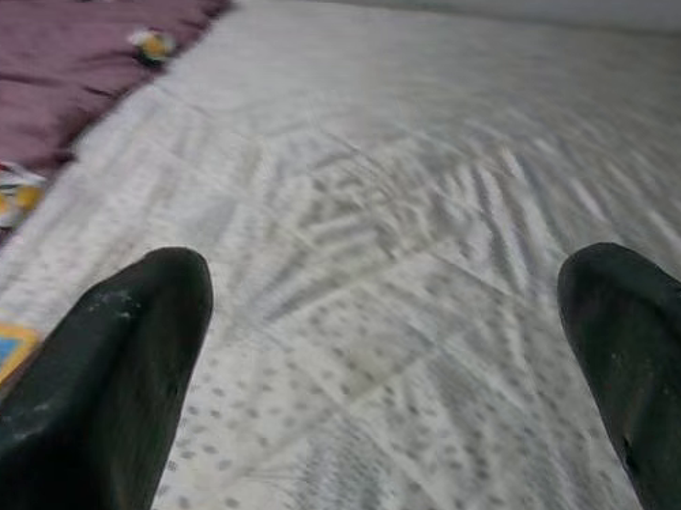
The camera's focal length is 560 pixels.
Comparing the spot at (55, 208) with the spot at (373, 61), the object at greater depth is the spot at (373, 61).
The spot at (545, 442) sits 36.2 centimeters from the camera.
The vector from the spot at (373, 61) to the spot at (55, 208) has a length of 60.4 centimeters.
